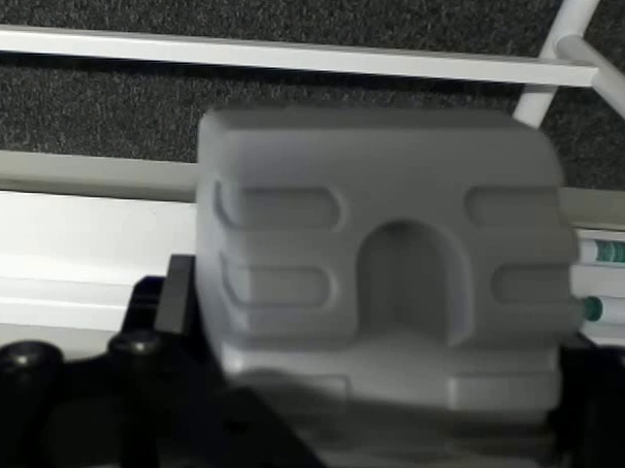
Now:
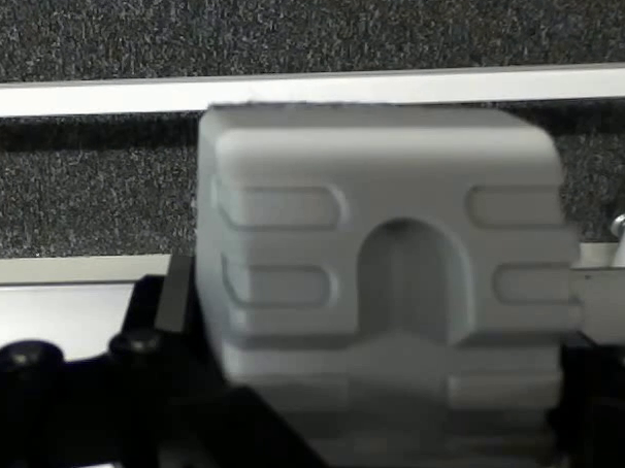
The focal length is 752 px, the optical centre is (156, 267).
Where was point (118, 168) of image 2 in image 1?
[102, 87]
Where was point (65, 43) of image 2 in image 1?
out of view
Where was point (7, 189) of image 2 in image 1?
[13, 95]
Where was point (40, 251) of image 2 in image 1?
[37, 147]
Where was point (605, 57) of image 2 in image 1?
[491, 36]
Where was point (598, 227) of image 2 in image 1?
hidden
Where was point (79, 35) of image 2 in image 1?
out of view
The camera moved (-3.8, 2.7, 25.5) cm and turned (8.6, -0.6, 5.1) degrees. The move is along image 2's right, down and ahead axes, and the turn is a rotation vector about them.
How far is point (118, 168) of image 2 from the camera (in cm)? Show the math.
Match in image 1: (102, 87)
Lens distortion: small
With the camera's turn undone = (102, 87) rotated by (-8.6, 0.6, -5.1) degrees = (101, 208)
Parallax in y = 208 - 168 = 40 px
Pixels from centre = 208 - 267 = -59 px
Depth = (focal length * move down - pixels from centre * move ahead) / parallax = (752 * 2.7 - (-59) * 25.5) / 40 = (2030.4 - (-1504.5)) / 40 = 3534.9 / 40 = 88.4 cm
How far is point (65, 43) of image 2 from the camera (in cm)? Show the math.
Match in image 1: out of view, so can't triangulate
Depth: about 81.8 cm
